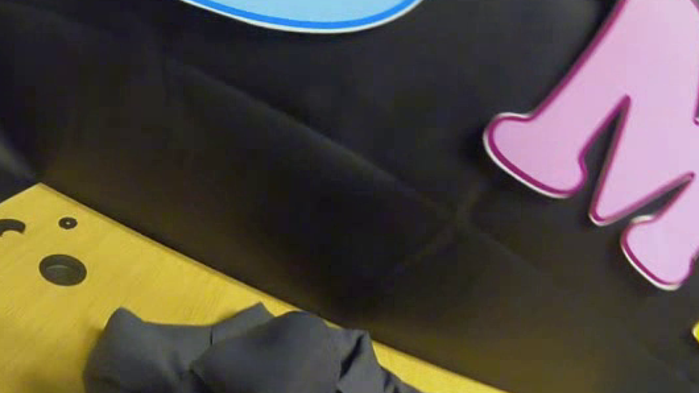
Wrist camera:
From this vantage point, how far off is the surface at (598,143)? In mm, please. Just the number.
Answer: 337
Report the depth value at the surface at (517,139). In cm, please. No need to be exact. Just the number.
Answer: 35
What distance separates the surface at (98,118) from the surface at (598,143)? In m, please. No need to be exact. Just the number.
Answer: 0.49
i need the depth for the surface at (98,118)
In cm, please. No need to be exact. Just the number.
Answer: 38
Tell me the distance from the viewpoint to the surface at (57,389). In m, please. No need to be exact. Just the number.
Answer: 0.25
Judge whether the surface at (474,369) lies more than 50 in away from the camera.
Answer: no
